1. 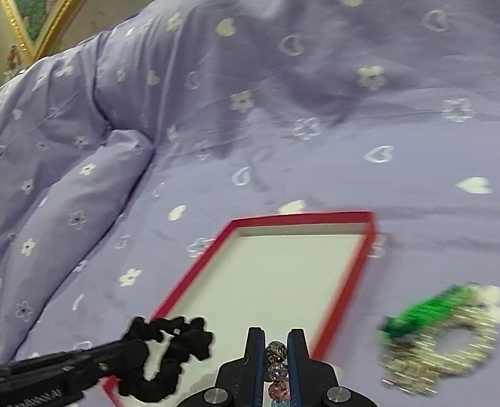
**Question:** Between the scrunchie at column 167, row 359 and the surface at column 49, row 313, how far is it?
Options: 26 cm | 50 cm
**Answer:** 50 cm

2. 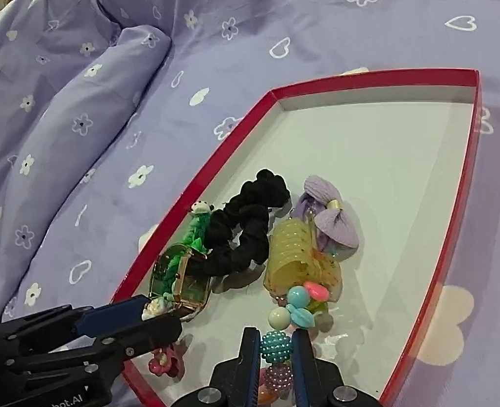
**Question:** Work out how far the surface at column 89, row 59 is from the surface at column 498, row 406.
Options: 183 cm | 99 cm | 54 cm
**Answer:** 99 cm

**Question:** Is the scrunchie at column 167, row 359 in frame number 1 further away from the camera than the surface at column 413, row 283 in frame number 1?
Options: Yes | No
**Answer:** No

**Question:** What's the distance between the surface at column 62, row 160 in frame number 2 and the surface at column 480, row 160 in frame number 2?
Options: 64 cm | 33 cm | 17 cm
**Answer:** 64 cm

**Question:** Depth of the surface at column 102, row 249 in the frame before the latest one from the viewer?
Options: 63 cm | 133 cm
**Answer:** 63 cm

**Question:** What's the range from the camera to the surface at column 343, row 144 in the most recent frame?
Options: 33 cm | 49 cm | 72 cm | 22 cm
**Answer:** 22 cm

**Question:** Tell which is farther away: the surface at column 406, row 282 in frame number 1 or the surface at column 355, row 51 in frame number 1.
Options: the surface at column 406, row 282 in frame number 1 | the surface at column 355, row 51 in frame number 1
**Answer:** the surface at column 355, row 51 in frame number 1

